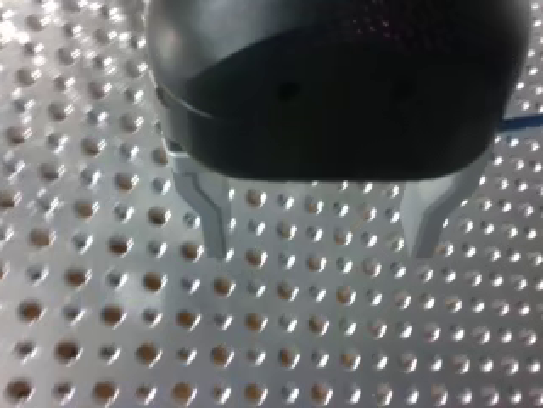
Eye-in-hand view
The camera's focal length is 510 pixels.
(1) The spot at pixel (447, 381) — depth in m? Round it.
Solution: 0.23 meters
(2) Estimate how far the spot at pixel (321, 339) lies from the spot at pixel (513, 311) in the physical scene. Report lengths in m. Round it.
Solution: 0.11 meters
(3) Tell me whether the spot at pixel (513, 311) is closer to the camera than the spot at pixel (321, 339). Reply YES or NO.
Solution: NO
